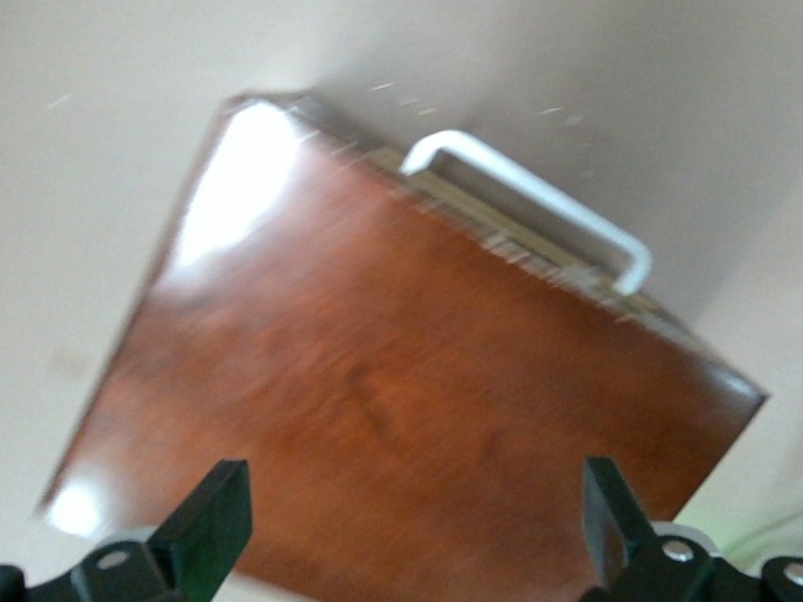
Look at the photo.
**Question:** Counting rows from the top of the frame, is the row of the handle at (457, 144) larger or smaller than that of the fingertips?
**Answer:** The row number is smaller for the handle at (457, 144).

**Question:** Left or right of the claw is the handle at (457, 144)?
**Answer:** From what I can see, right.

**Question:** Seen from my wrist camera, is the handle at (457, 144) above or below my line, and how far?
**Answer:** 4.7 inches up.

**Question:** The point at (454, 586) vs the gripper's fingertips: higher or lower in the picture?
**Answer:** In the picture, the point at (454, 586) appears lower than the gripper's fingertips.

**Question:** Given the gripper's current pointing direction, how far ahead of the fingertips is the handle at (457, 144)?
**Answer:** Roughly 7.3 inches ahead of the tips.

